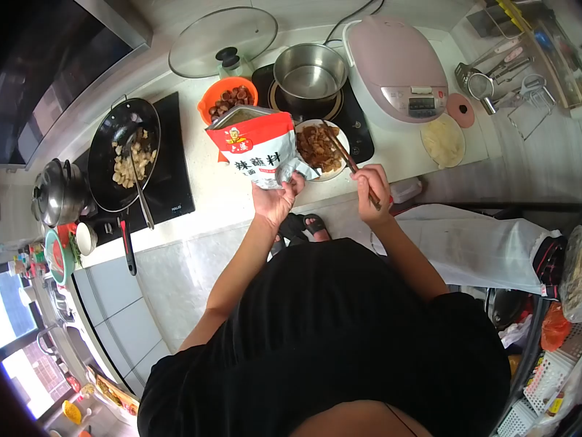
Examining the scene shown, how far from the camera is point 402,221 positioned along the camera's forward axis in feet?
2.371

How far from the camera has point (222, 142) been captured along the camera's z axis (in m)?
0.351

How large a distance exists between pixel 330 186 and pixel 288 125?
0.353m

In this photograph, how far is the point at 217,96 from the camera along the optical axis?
0.602m

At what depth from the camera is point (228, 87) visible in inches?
23.98

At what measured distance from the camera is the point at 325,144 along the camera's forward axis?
59.3 cm

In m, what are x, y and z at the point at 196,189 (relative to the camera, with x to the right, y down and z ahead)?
(-0.310, -0.092, 0.681)

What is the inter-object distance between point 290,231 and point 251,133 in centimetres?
112.5

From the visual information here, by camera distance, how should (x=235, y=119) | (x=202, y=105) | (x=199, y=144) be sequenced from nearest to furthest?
1. (x=235, y=119)
2. (x=202, y=105)
3. (x=199, y=144)

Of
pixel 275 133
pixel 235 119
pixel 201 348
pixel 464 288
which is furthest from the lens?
pixel 464 288

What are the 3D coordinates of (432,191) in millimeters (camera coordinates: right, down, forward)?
(860, -167, 1160)

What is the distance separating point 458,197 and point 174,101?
1.343 m

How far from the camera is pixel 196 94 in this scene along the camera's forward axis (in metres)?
0.653

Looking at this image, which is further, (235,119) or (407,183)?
(407,183)

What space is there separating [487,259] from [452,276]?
0.177 meters

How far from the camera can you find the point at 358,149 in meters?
0.610

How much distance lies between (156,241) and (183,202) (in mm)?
205

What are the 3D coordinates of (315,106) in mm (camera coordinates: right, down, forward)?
(72, -346, 627)

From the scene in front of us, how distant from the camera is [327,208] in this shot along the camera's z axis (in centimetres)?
142.6

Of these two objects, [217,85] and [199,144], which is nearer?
[217,85]

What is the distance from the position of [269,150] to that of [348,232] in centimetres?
118.2

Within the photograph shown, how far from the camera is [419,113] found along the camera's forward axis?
1.527 ft

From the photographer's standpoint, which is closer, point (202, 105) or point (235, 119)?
point (235, 119)
